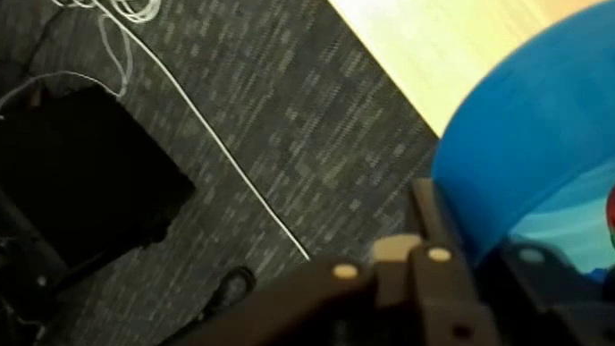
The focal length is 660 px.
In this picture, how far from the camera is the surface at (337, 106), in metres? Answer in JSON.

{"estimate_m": 1.76}

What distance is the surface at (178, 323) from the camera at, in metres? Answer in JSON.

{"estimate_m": 2.65}

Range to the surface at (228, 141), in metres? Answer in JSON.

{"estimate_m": 2.06}

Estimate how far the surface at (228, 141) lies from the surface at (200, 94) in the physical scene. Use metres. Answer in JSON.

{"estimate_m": 0.17}

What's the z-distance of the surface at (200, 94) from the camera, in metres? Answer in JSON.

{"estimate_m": 2.04}

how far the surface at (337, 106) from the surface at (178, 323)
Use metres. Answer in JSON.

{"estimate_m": 1.32}

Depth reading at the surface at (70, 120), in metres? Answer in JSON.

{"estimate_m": 2.23}

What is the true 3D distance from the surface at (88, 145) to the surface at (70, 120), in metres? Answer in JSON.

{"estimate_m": 0.11}

